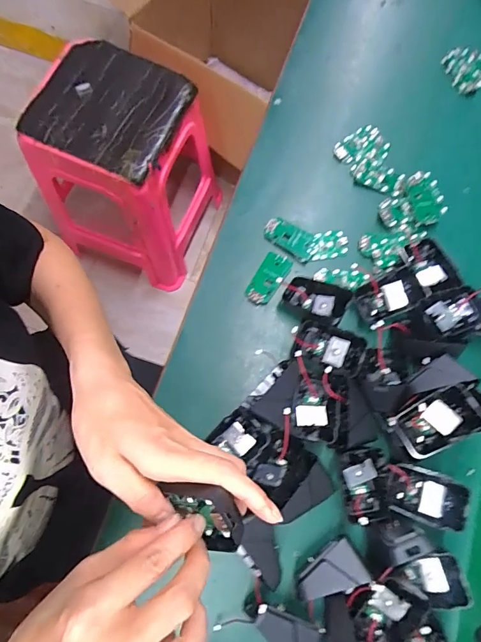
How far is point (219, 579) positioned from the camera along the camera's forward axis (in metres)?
0.377

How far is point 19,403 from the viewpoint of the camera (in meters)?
0.280

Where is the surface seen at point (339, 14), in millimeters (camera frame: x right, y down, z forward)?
(136, -423, 547)

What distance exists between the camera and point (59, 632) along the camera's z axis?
188 mm

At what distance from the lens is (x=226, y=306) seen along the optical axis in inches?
17.19

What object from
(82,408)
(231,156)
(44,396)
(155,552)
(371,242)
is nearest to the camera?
(155,552)

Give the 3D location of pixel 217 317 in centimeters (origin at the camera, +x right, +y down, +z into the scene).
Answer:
(-2.5, -0.4, 43.0)

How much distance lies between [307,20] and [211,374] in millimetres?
526

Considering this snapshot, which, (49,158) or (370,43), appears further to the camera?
(49,158)

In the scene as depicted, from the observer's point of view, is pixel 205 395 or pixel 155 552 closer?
pixel 155 552

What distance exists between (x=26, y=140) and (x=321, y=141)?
0.621 meters

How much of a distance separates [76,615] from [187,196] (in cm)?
123.7

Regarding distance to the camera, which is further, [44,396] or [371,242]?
[371,242]

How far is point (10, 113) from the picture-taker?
130.1 cm

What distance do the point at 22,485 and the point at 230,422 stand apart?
177mm

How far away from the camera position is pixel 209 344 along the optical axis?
1.395 feet

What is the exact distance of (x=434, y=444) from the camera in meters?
0.372

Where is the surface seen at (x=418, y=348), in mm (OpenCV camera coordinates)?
(184, 29, 409)

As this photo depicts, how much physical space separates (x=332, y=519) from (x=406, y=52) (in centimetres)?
63.3

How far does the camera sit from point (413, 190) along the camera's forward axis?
488 millimetres

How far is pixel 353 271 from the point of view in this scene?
457mm

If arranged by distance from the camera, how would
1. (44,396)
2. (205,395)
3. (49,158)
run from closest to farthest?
(44,396)
(205,395)
(49,158)

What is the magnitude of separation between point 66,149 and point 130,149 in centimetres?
12.9
